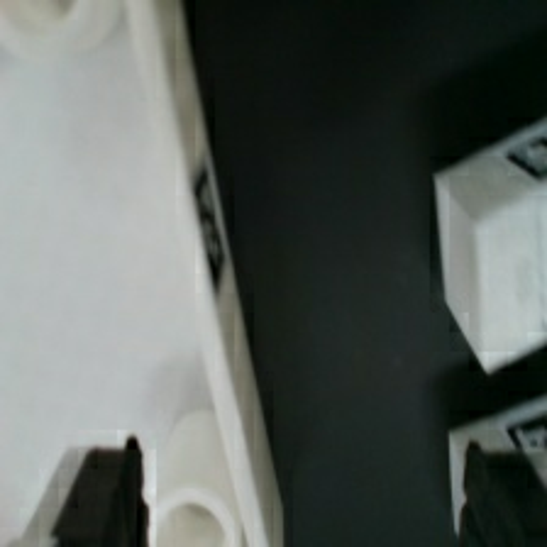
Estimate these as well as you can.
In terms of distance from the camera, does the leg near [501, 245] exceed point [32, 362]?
No

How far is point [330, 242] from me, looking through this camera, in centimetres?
14.1 cm

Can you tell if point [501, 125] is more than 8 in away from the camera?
No

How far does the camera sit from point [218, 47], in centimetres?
12.6 cm

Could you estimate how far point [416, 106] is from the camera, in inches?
5.2 in

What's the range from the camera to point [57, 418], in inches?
6.0 in

